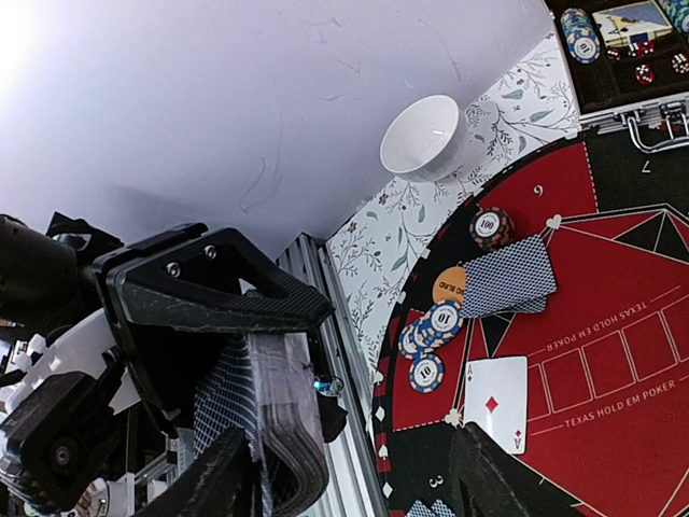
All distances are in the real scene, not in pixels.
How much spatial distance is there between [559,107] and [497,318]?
25.7 cm

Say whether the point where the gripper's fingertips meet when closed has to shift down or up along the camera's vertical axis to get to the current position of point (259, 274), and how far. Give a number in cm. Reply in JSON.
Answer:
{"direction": "up", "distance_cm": 4.5}

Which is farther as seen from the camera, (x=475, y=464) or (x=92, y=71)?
(x=92, y=71)

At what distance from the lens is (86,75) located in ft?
1.194

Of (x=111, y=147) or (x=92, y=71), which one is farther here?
(x=111, y=147)

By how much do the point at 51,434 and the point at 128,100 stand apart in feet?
1.531

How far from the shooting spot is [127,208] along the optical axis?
0.518m

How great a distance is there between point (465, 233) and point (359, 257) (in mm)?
164

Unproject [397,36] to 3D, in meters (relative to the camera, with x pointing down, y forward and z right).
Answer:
(-0.303, 0.440, 0.071)

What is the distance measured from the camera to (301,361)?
11.2 centimetres

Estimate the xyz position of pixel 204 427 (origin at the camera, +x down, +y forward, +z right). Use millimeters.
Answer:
(71, 134, -59)

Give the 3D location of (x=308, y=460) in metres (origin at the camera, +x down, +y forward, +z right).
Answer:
(0.052, 0.083, -0.010)

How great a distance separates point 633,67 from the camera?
0.277 m

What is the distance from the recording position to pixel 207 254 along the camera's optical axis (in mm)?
147

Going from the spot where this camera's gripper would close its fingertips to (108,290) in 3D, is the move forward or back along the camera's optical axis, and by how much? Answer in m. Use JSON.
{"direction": "forward", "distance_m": 0.034}

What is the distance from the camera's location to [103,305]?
0.457ft

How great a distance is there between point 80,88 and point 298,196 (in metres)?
0.380

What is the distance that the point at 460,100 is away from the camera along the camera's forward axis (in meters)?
0.524

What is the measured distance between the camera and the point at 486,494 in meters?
0.071

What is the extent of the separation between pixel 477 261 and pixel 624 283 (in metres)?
0.147

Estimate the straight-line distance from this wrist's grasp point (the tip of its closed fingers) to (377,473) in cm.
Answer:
30.4

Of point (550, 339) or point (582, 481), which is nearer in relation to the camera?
point (582, 481)

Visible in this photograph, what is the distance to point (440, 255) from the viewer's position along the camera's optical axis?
15.76 inches

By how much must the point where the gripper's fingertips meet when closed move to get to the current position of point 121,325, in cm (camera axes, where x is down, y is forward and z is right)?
(-2.3, 4.0, -9.6)

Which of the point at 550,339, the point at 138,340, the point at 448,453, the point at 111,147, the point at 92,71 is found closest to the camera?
the point at 138,340

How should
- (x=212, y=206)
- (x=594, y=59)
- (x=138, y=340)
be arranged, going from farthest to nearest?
(x=212, y=206) → (x=594, y=59) → (x=138, y=340)

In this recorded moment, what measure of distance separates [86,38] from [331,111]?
362mm
